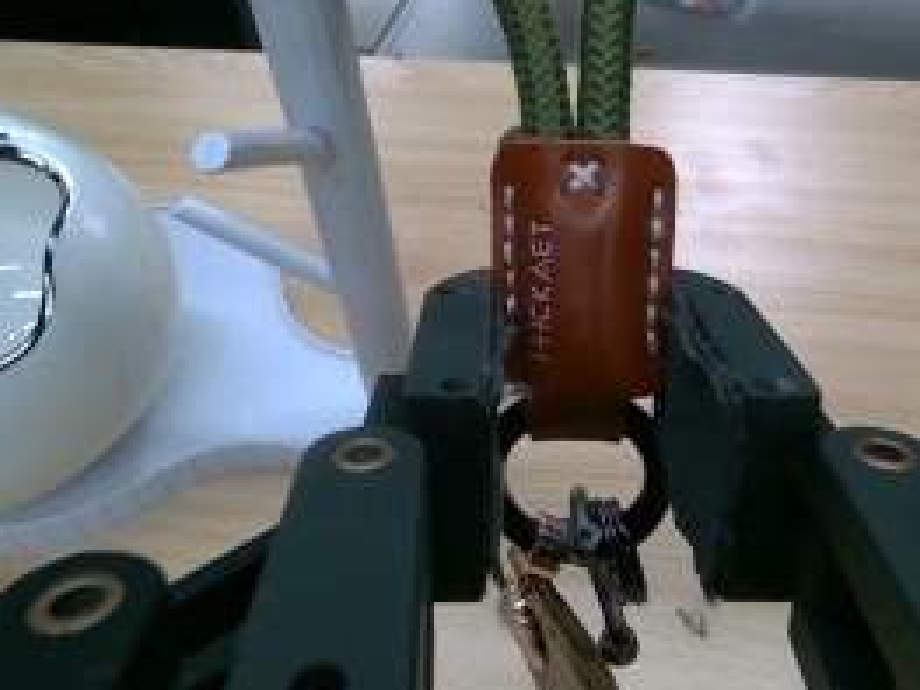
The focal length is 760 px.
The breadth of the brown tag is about 2.1 cm.
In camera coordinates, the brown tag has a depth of 9.1 cm.
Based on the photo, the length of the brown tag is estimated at 3.7 cm.
